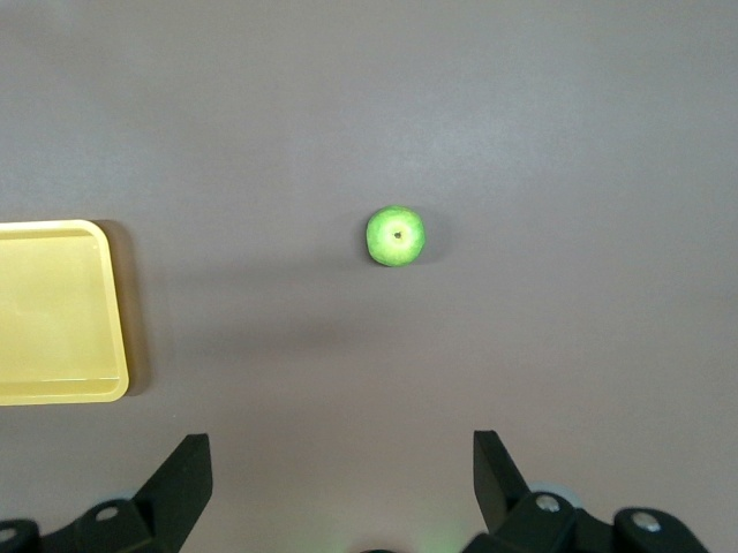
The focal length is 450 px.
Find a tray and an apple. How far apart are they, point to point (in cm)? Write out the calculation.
Tray: at (58, 311), depth ≈ 64.7 cm
Apple: at (396, 235), depth ≈ 54.8 cm
Difference in the image plane ≈ 49.9 cm
Depth difference = 64.7 - 54.8 = 9.9 cm
Straight-line distance = √(difference in the image plane² + depth difference²) = √(49.9² + 9.9²) = 50.9 cm
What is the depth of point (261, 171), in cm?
60.3
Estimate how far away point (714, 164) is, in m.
0.579
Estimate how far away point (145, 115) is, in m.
0.594
